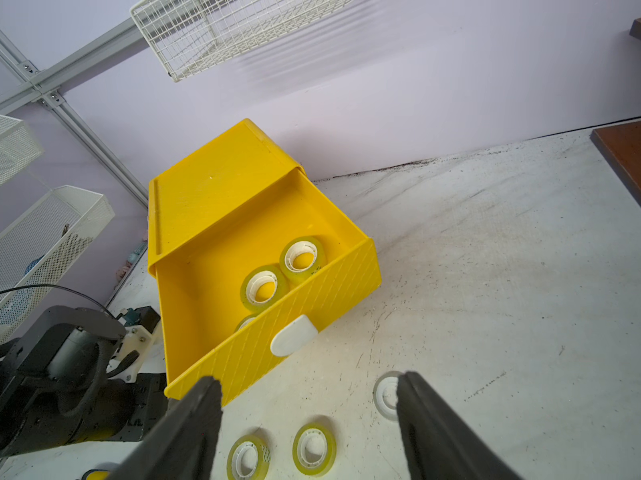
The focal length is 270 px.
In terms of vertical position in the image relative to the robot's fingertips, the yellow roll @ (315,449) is further down.
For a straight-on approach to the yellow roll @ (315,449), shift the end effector 0.9cm right and 26.2cm down.
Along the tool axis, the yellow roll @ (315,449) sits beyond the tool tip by 11.4cm.
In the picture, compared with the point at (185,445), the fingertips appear higher.
